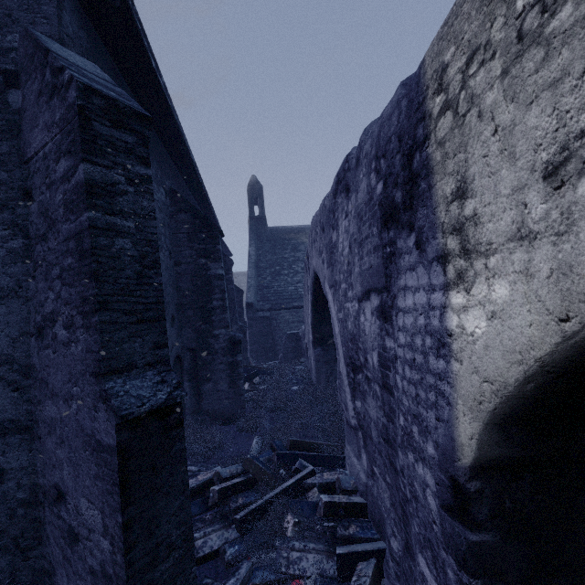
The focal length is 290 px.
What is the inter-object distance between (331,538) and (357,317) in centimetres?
263

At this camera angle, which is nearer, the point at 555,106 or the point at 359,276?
the point at 555,106

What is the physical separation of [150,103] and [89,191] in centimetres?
450

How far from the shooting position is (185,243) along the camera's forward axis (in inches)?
297

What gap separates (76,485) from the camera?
8.71 ft

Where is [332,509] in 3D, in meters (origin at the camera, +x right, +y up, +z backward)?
(0.46, -2.53, -3.41)

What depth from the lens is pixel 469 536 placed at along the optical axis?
1.46 metres

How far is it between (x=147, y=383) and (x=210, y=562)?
2500 mm

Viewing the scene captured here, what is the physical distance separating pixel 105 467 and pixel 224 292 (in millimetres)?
5419

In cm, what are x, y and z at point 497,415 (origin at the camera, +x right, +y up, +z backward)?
(88, -53, -125)

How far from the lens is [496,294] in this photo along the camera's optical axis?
3.76 ft

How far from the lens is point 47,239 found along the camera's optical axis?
119 inches

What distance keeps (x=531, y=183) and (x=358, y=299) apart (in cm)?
220

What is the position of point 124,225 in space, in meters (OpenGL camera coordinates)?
(-1.57, 0.63, -2.74)

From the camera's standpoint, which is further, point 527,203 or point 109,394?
point 109,394

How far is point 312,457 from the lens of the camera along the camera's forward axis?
475cm

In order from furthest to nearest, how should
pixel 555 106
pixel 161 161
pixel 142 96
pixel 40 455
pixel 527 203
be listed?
pixel 161 161, pixel 142 96, pixel 40 455, pixel 527 203, pixel 555 106

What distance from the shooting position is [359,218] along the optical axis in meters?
2.87

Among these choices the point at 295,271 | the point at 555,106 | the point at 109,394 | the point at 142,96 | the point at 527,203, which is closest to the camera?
the point at 555,106

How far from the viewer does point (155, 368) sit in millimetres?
2799

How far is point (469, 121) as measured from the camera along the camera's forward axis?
121cm

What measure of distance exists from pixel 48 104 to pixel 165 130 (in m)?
4.29

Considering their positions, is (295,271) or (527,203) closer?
(527,203)
